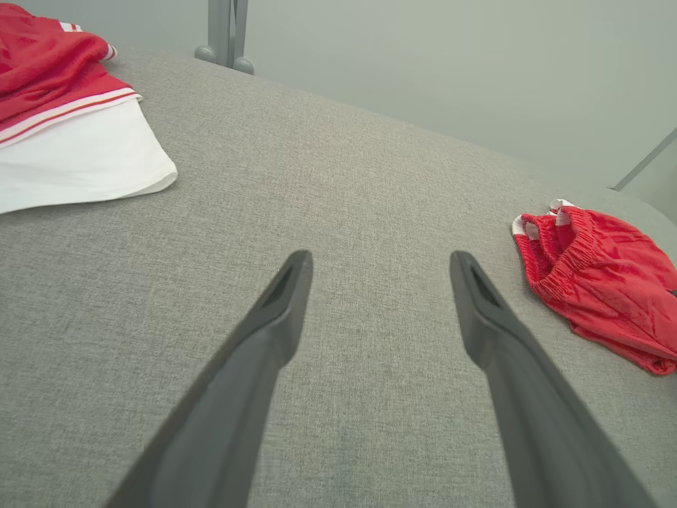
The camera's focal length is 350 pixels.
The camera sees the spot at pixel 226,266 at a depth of 8.5 in.
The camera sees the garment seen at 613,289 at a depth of 9.3 in.
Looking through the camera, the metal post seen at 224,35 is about 24.0 in away.
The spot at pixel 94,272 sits 7.8 in from the camera.
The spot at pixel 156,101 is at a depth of 12.0 in.
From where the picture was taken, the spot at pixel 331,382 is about 7.7 in away.
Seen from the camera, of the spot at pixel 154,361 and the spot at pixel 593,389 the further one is the spot at pixel 593,389.
